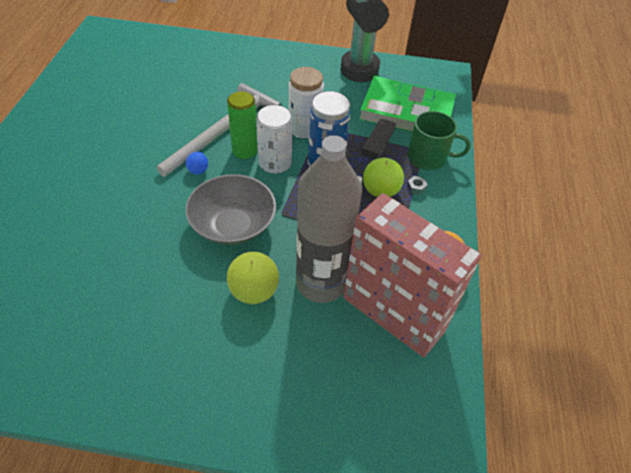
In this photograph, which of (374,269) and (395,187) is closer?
(374,269)

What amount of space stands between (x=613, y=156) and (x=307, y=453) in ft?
6.301

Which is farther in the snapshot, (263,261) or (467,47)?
(467,47)

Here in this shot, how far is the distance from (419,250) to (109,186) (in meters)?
0.636

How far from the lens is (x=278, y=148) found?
1024 millimetres

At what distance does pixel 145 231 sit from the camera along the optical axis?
976 mm

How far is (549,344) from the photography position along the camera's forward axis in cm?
159.6

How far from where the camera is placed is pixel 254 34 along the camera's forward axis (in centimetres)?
254.6

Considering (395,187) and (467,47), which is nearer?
(395,187)

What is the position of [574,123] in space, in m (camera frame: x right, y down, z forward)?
(1.074, -0.468, 2.241)

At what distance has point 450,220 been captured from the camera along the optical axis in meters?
1.024

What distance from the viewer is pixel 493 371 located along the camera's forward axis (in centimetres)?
153.3

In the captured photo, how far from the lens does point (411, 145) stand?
1092 millimetres

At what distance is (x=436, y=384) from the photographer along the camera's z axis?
2.683 feet

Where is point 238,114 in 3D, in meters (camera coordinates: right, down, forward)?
(-0.144, -0.227, 1.008)

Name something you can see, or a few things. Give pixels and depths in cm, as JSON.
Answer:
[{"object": "jar", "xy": [327, 121], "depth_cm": 97.3}, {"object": "hammer", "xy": [211, 133], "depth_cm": 111.2}, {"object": "can", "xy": [243, 124], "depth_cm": 102.6}, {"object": "bowl", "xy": [231, 209], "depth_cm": 101.2}]

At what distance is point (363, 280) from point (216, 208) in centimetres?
33.6

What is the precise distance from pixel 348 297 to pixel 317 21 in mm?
2101
